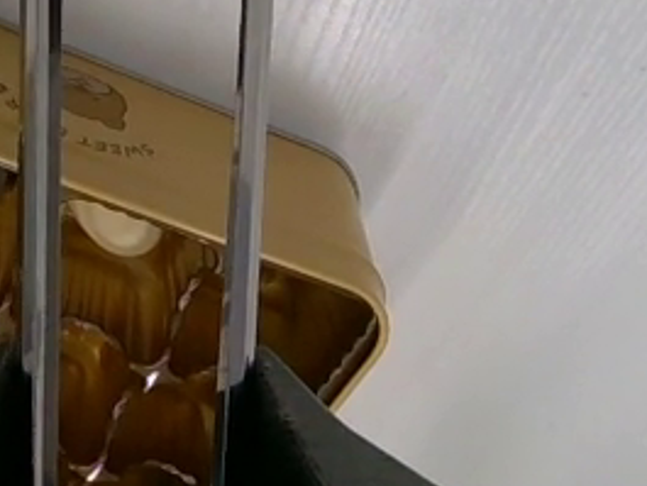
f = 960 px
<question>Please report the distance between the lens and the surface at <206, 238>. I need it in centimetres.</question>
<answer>About 21.5 cm</answer>
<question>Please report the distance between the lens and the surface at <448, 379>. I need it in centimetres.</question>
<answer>About 33.7 cm</answer>
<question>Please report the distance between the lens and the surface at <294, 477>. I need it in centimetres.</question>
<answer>About 9.3 cm</answer>
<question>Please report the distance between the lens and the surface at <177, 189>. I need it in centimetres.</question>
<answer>About 22.1 cm</answer>
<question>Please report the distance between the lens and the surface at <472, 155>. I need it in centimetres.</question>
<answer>About 28.1 cm</answer>
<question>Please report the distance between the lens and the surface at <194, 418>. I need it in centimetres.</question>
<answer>About 28.0 cm</answer>
